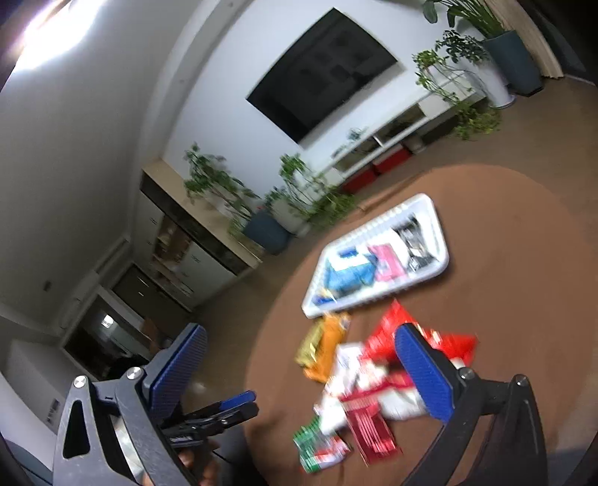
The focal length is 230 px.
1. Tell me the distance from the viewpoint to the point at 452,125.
129.7 centimeters.
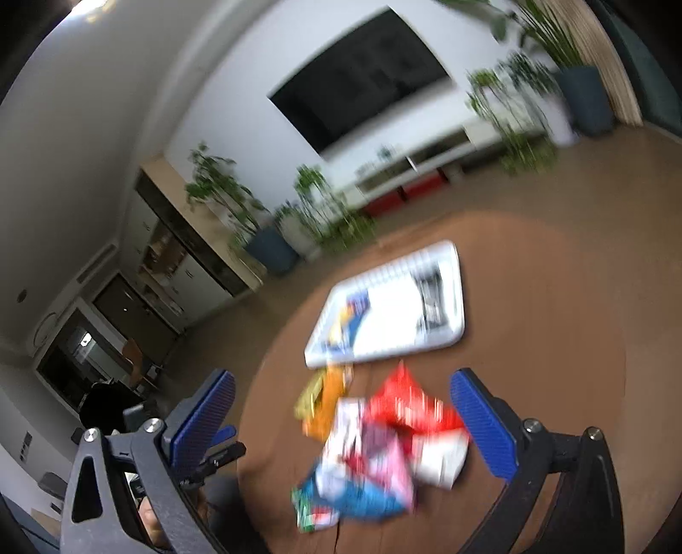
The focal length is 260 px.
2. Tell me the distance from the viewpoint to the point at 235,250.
272.7 centimeters.
